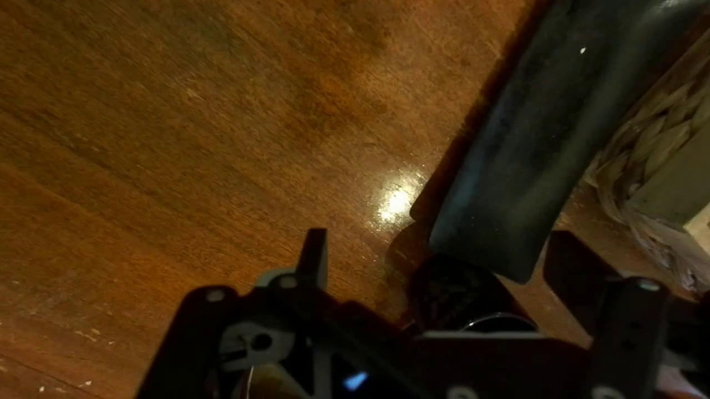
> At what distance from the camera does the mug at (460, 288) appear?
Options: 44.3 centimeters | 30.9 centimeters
30.9 centimeters
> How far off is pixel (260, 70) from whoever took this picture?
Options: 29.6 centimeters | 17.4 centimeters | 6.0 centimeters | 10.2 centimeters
29.6 centimeters
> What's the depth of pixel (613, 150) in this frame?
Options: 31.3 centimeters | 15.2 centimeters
31.3 centimeters
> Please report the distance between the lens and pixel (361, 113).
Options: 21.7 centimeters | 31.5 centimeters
31.5 centimeters
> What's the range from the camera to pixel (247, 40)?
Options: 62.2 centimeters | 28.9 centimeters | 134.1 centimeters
28.9 centimeters
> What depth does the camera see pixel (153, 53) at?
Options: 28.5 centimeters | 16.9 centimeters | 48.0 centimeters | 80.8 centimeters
28.5 centimeters
